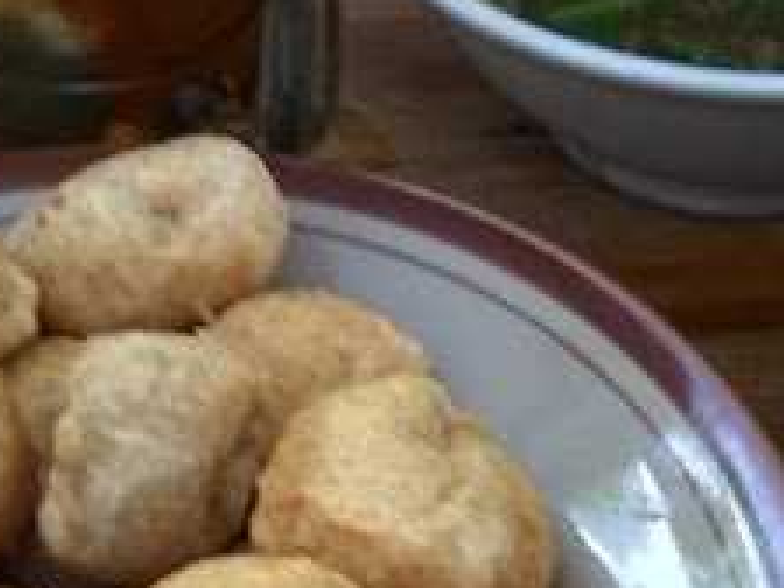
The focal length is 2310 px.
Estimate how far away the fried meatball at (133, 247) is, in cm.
39.8
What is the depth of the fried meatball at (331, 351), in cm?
39.3
